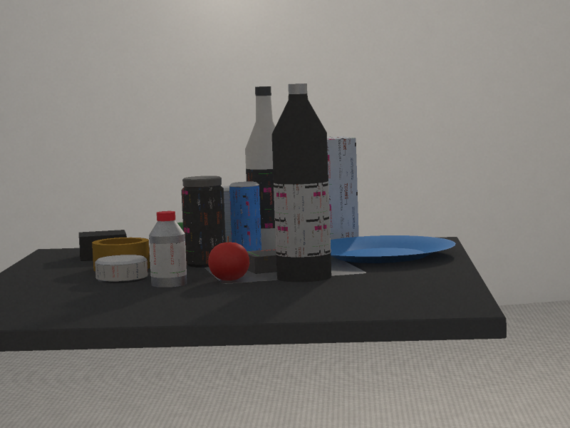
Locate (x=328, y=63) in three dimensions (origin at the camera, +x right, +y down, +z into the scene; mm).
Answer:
(193, -670, 6057)

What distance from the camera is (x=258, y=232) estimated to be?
241.4 cm

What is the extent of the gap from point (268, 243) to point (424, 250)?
0.983 feet

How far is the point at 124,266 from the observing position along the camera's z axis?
7.197ft

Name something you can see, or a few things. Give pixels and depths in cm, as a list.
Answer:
- jar [202,217]: 231.5 cm
- can [246,215]: 239.6 cm

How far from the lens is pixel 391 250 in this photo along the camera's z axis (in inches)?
95.60

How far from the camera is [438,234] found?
625.2cm

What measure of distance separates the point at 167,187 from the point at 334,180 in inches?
138.76

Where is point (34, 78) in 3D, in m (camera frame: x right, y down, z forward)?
(-1.070, -0.577, 5.789)

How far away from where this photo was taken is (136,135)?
5.907 meters

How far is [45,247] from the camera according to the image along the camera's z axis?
19.271 feet

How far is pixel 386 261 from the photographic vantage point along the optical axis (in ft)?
7.546

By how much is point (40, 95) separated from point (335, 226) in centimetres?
353.4

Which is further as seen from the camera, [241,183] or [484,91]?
[484,91]

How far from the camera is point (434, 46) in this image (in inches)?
242.28

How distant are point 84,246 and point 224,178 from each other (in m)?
3.559

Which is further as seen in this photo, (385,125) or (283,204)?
(385,125)

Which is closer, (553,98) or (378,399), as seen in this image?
(378,399)
